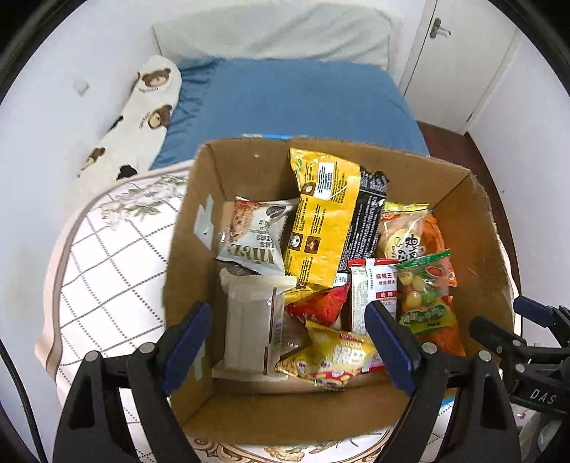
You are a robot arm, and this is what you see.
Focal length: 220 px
**Question:** Depth to the round patterned table at pixel (107, 256), please. Measure in cm. Return JSON.
**Answer:** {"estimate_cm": 22.2}

